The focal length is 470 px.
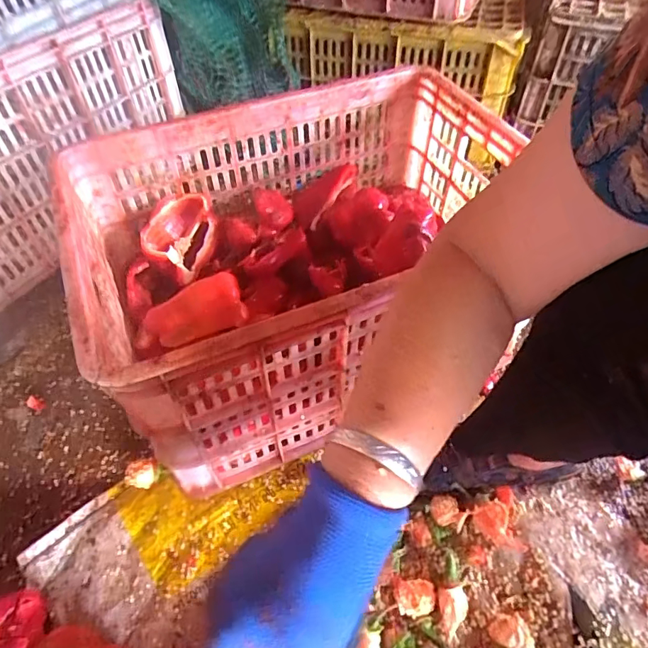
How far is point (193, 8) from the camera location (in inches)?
33.67

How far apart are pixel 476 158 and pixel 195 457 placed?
2.539 feet

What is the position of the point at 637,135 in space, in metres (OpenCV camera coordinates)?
(0.134, -0.081, 0.203)

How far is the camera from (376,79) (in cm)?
63.8

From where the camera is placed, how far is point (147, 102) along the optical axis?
0.792m

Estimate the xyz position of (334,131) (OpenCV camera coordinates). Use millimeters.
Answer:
(15, -273, 671)

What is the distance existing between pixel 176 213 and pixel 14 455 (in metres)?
0.381

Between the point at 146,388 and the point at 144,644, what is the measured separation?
0.992ft

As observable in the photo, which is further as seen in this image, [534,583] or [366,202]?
[366,202]

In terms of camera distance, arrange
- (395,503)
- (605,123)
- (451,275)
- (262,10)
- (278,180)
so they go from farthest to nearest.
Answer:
(262,10) → (278,180) → (451,275) → (395,503) → (605,123)

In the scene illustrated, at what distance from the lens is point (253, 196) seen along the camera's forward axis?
0.689m

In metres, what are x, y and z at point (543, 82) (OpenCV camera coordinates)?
(0.391, -0.430, 0.843)

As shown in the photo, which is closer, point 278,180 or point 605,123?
point 605,123

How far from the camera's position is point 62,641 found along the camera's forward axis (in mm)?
449

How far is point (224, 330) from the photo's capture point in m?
0.554

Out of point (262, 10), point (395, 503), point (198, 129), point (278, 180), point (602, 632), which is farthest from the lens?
point (262, 10)

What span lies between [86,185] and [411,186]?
1.580 feet

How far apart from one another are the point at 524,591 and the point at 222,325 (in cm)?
43.9

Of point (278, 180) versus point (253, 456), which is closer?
point (253, 456)

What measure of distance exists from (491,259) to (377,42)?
0.699 m

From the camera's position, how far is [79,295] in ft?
1.306

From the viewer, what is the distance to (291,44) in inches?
34.67

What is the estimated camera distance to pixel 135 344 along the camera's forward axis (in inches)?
21.62
